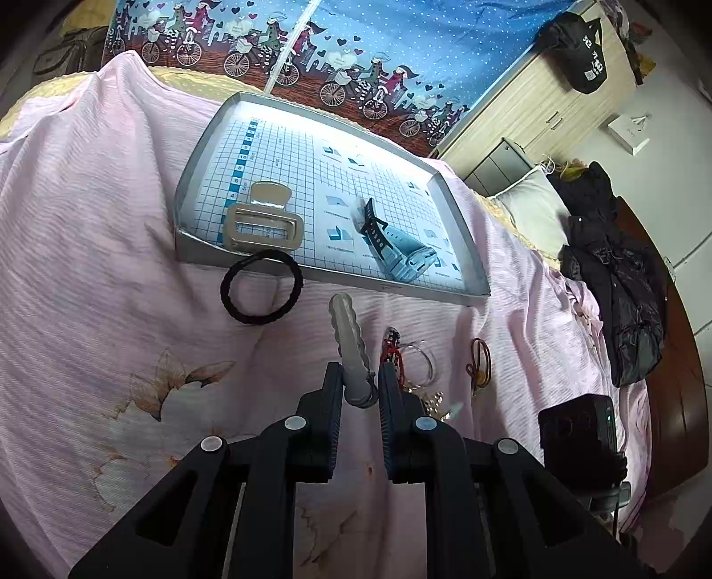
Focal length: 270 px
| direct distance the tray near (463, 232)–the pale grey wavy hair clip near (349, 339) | 32cm |
